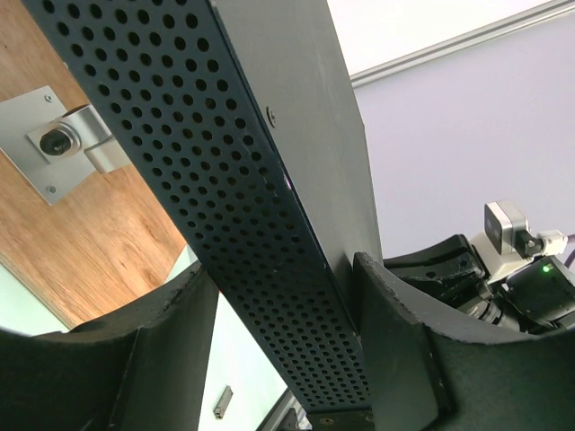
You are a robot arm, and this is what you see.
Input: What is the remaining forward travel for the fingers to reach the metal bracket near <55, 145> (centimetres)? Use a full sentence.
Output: Projected onto the approach axis, the distance from the fingertips to the metal bracket near <55, 145> comes to 18.2 cm.
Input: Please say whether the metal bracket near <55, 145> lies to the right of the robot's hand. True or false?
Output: false
